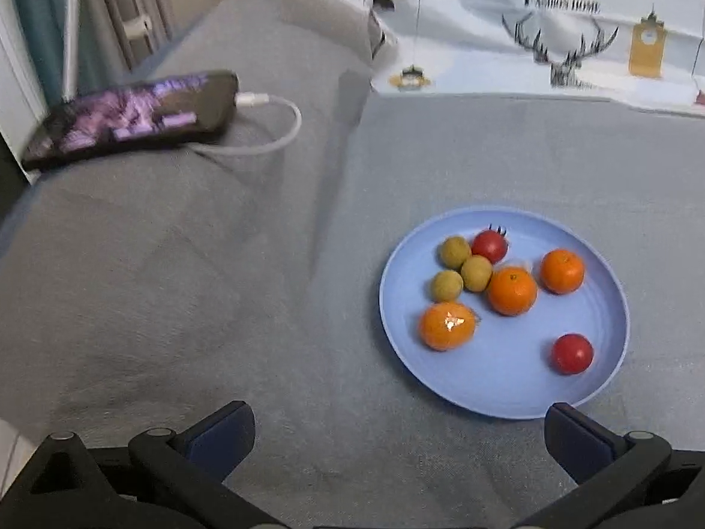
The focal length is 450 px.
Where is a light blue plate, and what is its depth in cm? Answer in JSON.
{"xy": [536, 395], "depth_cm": 31.3}
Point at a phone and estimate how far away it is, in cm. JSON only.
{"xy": [134, 119], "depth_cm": 24.1}
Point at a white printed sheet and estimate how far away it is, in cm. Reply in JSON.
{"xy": [596, 47], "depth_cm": 58.8}
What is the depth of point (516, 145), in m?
0.498
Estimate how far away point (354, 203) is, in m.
0.424
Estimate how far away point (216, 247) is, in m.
0.247
